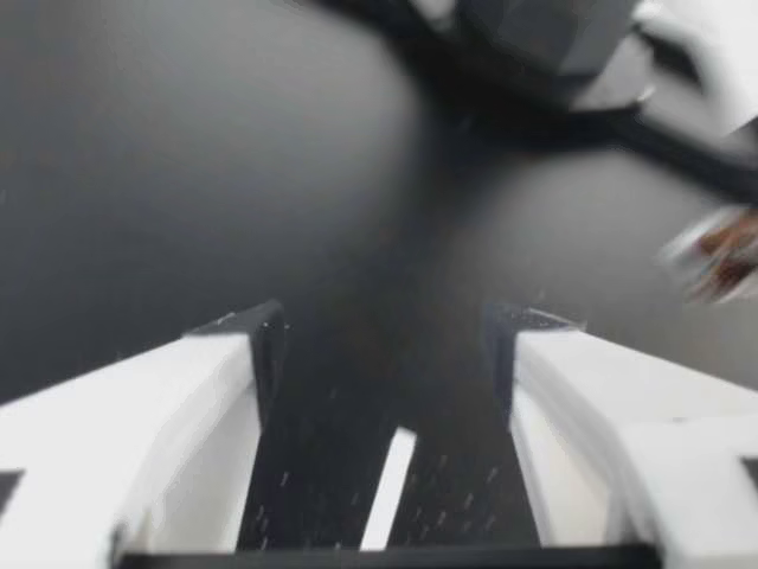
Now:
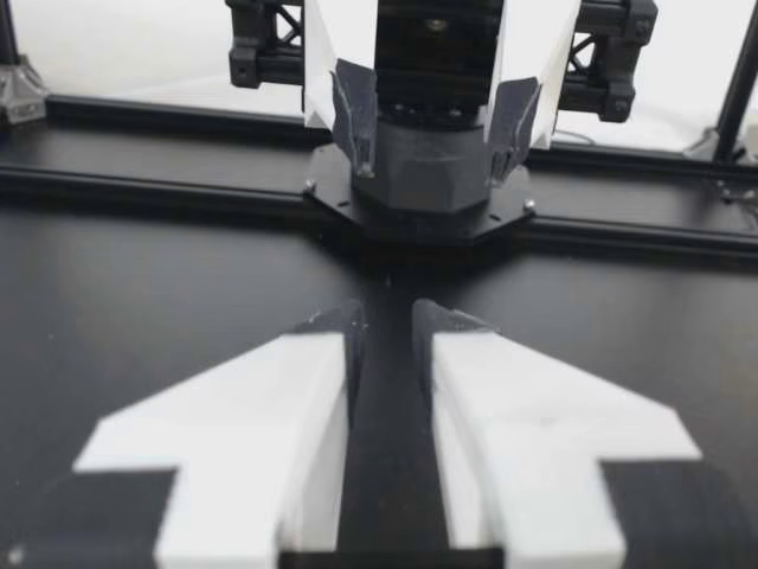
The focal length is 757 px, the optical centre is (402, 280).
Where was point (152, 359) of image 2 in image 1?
[182, 117]
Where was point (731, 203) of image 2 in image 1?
out of view
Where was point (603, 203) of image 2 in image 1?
[712, 121]
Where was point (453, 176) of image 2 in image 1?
[578, 29]
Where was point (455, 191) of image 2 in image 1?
[572, 47]
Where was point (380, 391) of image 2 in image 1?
[429, 244]
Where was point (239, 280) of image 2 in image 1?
[302, 62]
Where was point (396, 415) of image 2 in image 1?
[439, 277]
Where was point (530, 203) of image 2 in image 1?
[644, 92]
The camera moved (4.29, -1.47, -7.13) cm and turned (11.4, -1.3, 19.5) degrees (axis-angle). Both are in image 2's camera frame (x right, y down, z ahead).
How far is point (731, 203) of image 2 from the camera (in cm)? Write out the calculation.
Same point in image 1: out of view, so can't triangulate
Depth by eye: about 72.2 cm
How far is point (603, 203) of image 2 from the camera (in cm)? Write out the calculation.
Same point in image 1: (712, 121)
Lens distortion: small
With the camera's turn undone = (712, 121) rotated by (-11.4, 1.3, -19.5) degrees = (677, 176)
Disparity in x = 677 - 603 = 74 px
Pixels from centre = 677 - 402 = 275 px
Depth = (focal length * move right - pixels from centre * move ahead) / disparity = (757 * 4.29 - 275 * (-7.13)) / 74 = (3247.53 - (-1960.75)) / 74 = 5208.28 / 74 = 70.4 cm
